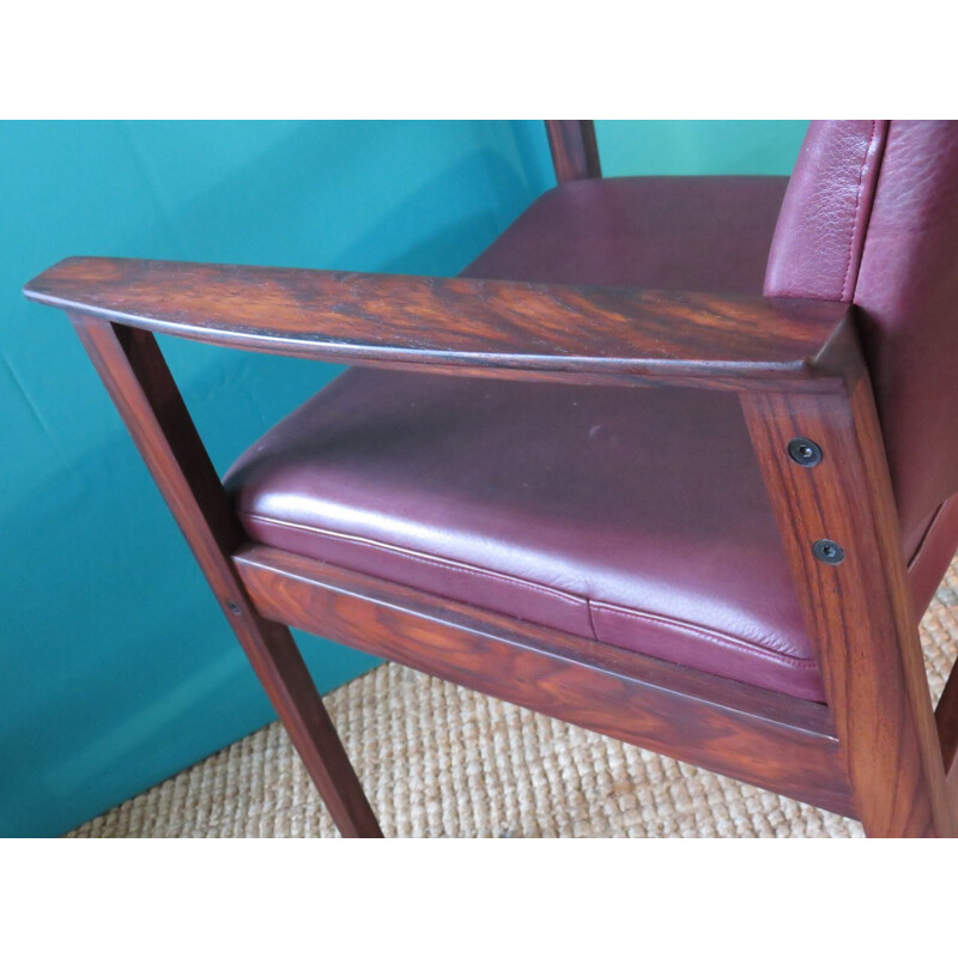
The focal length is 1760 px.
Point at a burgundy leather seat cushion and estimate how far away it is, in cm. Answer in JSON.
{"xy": [563, 460], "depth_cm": 122.2}
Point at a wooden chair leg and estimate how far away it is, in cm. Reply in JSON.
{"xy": [218, 546], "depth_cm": 135.7}
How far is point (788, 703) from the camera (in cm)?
110.3
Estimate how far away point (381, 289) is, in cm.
108.5
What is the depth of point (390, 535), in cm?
124.5
